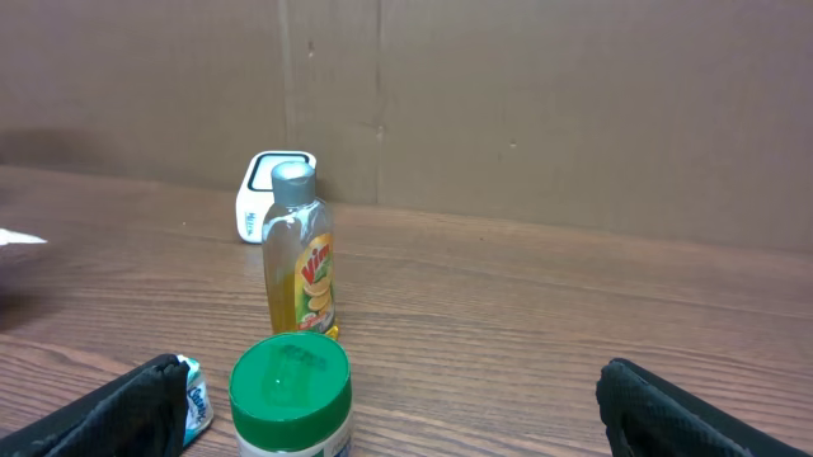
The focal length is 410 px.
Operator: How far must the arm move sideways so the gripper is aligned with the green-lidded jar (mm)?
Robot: 61 to the left
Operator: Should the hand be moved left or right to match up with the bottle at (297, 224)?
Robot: left
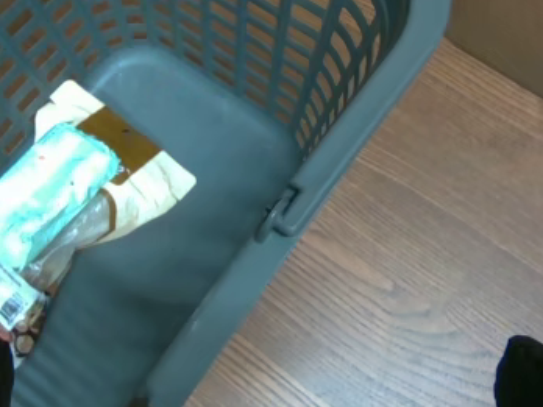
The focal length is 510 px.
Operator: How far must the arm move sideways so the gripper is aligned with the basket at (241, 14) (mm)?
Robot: 5 to the left
